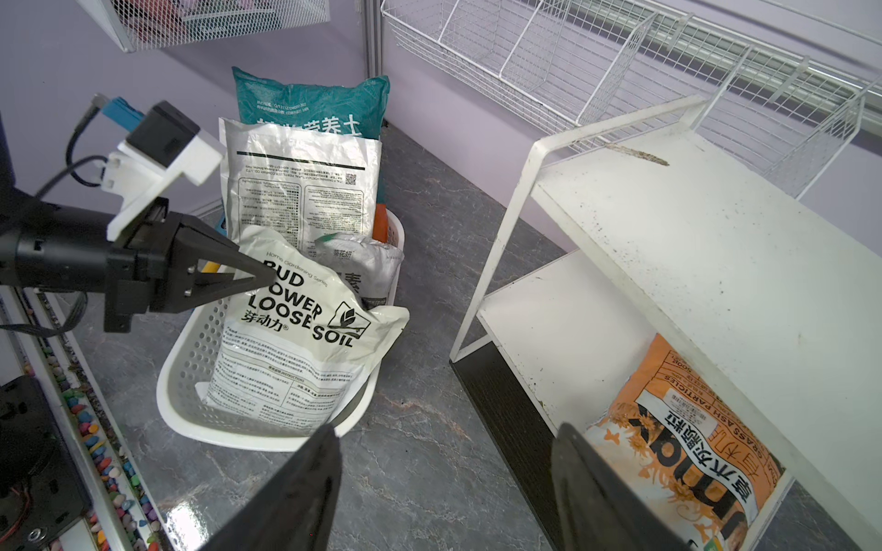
Question: Suppose the right side of the image were blacked out. Would the bag located at x=304, y=347 be hidden?
Answer: No.

Question: To shove the bag located at x=304, y=347 toward the middle of the image, which side of it do you press on, left or right?
Answer: Left.

